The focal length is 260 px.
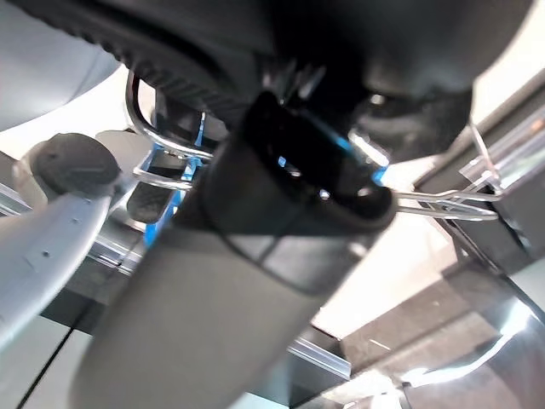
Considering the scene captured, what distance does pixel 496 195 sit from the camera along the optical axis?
17.07 inches

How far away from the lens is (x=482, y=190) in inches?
17.58

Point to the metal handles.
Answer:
(443,202)

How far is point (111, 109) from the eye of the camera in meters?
0.48
